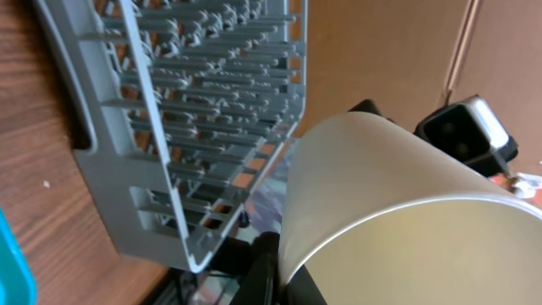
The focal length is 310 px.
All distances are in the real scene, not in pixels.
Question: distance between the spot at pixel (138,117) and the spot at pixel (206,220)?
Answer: ~21.1cm

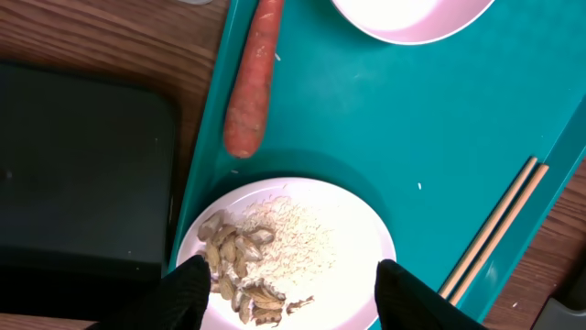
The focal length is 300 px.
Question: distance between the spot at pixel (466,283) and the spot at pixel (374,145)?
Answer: ~17.2cm

